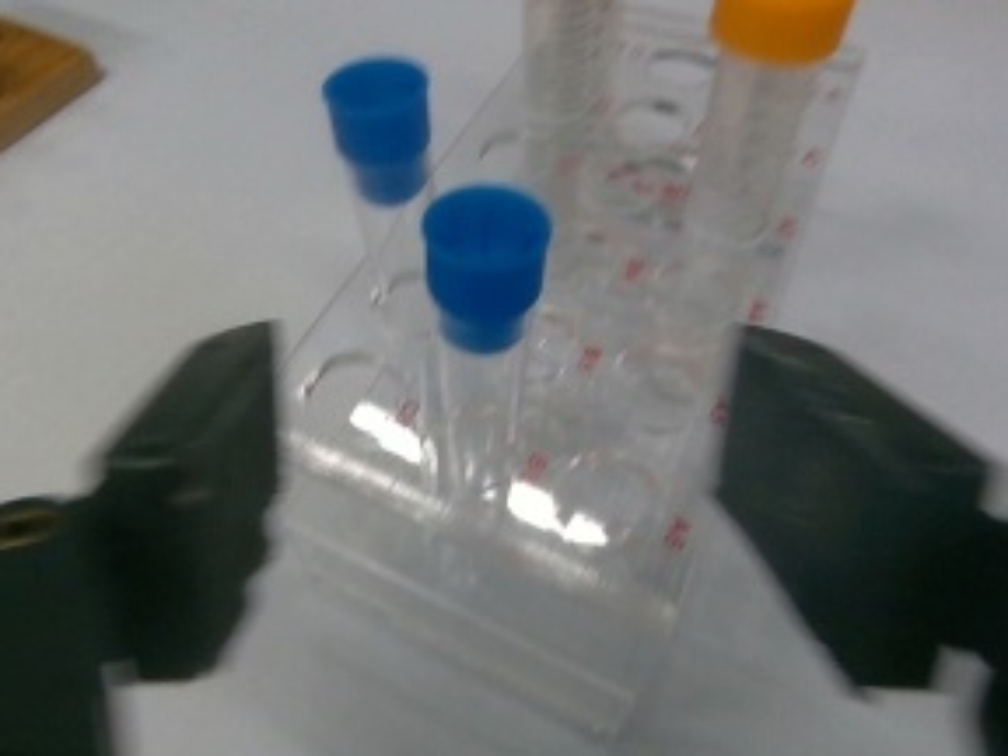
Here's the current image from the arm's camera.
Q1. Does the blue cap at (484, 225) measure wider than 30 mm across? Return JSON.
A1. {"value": false}

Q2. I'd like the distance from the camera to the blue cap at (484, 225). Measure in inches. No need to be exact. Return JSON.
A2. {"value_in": 4}

